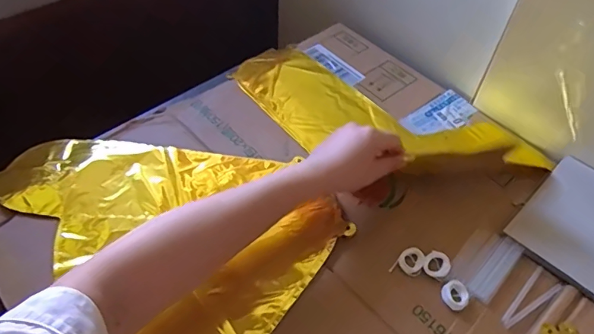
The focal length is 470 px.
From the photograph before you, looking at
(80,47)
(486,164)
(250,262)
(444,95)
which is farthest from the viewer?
(80,47)

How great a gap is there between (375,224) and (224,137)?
21.5 centimetres

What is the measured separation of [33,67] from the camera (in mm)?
887

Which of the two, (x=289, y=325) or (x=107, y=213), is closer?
(x=289, y=325)

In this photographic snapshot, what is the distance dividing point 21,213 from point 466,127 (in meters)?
0.543

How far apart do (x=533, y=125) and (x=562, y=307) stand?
0.880ft

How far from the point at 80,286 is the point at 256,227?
149mm

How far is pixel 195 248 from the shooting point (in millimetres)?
378

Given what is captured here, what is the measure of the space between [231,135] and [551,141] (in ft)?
1.401

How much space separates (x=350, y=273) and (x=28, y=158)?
40.0 cm

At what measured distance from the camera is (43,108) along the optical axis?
0.980 m

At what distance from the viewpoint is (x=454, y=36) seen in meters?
0.884

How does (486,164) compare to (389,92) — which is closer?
(486,164)

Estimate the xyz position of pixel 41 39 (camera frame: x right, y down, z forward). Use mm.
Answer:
(-467, -234, 864)

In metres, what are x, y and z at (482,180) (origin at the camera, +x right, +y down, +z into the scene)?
(0.225, 0.016, 0.562)

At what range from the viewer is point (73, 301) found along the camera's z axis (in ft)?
1.034

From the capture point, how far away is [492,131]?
2.037 ft

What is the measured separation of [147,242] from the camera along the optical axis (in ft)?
1.196

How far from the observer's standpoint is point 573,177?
1.909 ft

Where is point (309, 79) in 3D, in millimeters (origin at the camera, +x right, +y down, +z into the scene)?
(17, -123, 656)

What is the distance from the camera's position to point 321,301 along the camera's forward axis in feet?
1.468

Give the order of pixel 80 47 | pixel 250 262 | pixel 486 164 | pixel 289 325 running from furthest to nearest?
pixel 80 47, pixel 486 164, pixel 250 262, pixel 289 325

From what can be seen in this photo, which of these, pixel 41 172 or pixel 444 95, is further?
pixel 444 95
